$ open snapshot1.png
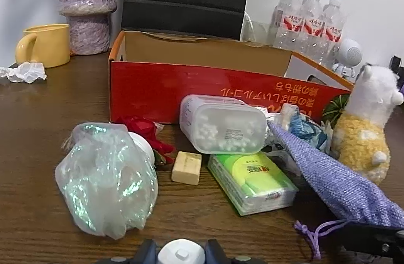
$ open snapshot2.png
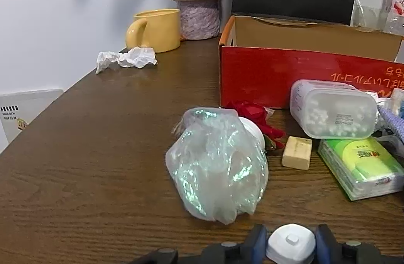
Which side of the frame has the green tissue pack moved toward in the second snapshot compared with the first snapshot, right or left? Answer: right
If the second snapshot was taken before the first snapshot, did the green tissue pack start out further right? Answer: yes
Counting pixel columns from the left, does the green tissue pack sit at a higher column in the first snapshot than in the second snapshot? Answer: no
